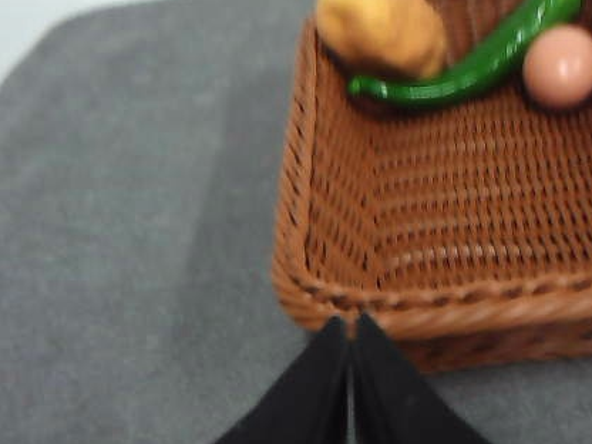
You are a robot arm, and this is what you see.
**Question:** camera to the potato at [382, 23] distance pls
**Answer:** 34.5 cm.

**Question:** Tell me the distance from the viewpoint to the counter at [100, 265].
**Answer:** 34.8 cm.

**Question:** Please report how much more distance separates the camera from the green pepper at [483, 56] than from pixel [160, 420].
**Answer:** 11.1 cm.

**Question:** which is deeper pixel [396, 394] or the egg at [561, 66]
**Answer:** The egg at [561, 66].

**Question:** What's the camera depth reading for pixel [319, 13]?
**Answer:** 36.1 cm.

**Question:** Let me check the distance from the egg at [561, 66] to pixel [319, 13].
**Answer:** 13.7 cm.

